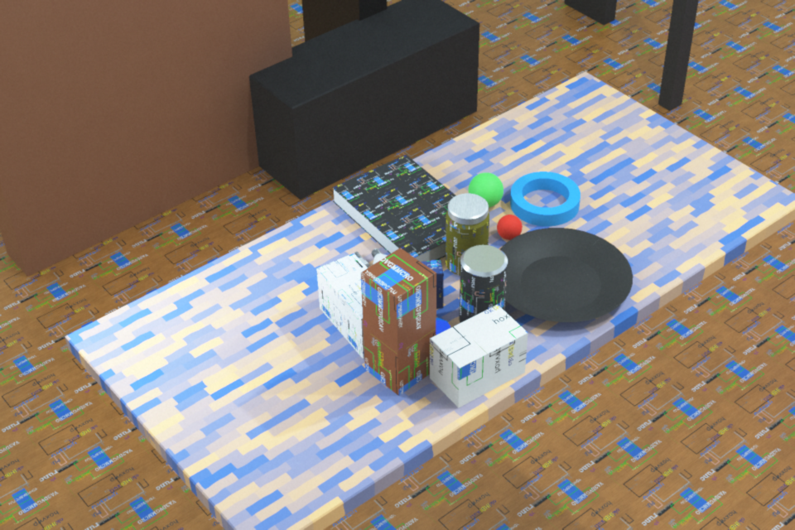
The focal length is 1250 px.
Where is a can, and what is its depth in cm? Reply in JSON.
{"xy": [482, 281], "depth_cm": 174.1}
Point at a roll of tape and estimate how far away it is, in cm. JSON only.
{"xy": [542, 213], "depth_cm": 198.2}
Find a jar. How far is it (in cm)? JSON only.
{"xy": [464, 228], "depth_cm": 183.9}
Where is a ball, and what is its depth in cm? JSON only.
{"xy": [509, 227], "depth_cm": 194.4}
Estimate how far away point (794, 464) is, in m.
2.811
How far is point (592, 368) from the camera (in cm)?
304.1
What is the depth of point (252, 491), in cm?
161.1
